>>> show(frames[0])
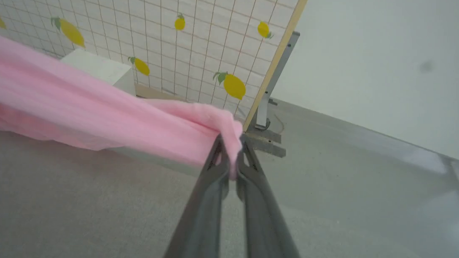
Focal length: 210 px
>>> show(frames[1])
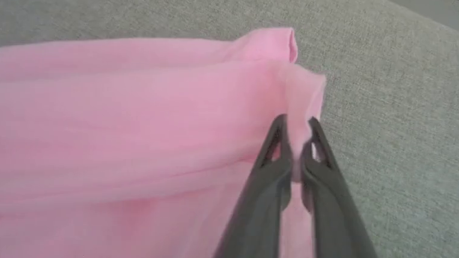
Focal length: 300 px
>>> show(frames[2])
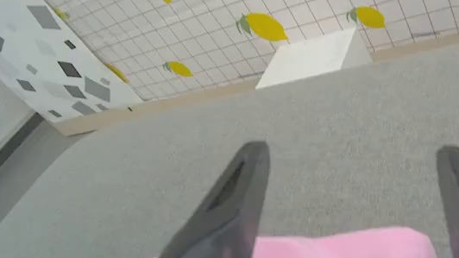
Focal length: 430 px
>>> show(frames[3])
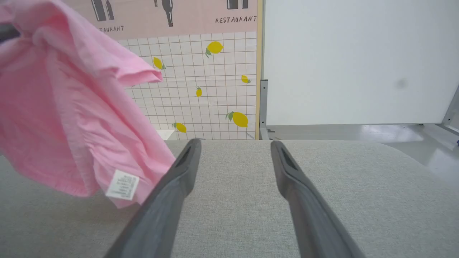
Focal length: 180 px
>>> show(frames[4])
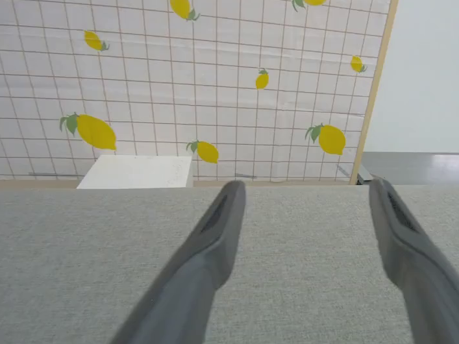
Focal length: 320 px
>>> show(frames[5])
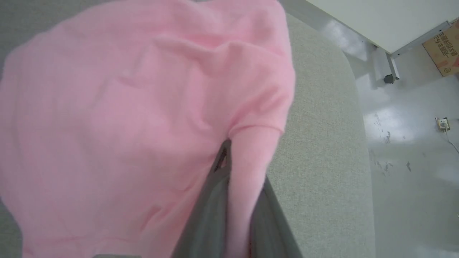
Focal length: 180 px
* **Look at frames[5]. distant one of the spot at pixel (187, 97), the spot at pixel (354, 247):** The spot at pixel (354, 247)
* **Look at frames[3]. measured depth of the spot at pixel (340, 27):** 33.7 in
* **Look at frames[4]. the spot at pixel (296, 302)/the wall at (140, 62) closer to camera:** The spot at pixel (296, 302)
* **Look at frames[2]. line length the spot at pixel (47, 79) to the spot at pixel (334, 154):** 56.5 in
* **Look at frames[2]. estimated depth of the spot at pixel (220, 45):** 44.5 in
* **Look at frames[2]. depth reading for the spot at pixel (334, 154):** 12.3 in
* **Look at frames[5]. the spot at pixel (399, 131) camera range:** 39.7 in
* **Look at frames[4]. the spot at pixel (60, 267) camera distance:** 9.9 in
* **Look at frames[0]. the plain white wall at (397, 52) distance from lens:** 26.5 in
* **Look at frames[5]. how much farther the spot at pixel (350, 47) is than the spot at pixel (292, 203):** 35.0 in
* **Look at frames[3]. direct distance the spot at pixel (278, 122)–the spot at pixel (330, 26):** 22.2 in
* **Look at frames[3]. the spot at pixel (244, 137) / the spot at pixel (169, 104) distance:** 17.0 in
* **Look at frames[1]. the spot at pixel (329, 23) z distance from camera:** 5.8 in
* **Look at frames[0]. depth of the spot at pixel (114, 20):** 24.0 in
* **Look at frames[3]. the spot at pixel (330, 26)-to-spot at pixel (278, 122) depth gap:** 10.0 in
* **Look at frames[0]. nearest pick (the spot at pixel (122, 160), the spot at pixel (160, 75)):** The spot at pixel (122, 160)
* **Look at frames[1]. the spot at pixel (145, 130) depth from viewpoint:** 4.9 in
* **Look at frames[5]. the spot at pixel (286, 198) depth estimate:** 6.7 in
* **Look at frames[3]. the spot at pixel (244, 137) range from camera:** 38.2 in
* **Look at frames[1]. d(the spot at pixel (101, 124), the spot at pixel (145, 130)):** 0.7 in
